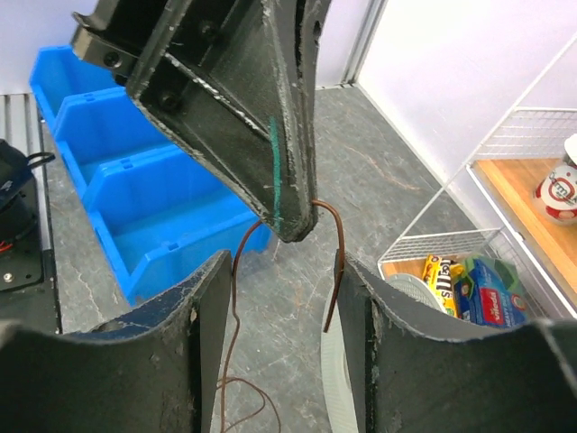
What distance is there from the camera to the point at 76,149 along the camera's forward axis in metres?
0.559

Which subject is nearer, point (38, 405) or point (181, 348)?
point (38, 405)

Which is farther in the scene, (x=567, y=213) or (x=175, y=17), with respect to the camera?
(x=567, y=213)

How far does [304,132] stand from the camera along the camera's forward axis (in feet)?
0.418

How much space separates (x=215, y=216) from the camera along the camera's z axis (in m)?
0.573

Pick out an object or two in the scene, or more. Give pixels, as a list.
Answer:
- wire (233,298)

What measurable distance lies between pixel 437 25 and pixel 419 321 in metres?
0.792

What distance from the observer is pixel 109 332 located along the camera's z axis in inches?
2.74

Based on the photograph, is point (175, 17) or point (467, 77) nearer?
point (175, 17)

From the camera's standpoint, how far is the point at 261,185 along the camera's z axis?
0.416 feet

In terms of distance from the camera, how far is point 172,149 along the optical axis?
19.32 inches

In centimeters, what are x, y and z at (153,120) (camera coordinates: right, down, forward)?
(-5.0, -3.6, 13.1)

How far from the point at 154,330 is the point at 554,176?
38.7 centimetres

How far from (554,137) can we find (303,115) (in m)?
0.438

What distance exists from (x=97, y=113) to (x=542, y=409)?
61.9 centimetres

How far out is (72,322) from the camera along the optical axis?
43.8cm

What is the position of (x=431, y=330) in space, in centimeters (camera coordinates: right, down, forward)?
(2.8, 2.2, 6.9)

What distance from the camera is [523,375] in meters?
0.037
